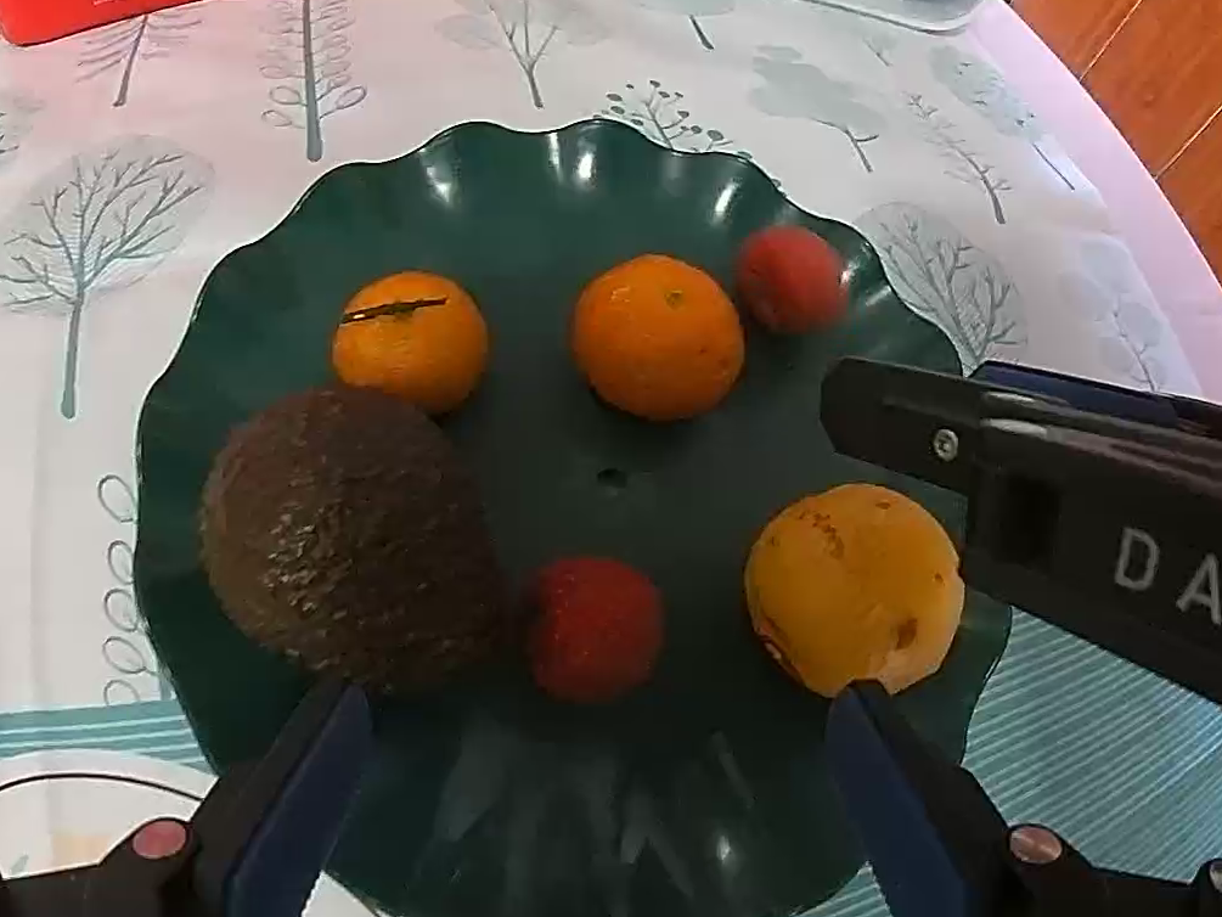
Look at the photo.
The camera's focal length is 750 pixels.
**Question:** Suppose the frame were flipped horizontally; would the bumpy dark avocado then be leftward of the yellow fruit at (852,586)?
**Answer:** No

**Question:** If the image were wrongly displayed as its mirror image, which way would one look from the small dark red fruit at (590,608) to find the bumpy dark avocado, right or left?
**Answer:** Right

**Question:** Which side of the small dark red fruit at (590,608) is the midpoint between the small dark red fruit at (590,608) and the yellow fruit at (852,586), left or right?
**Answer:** Right

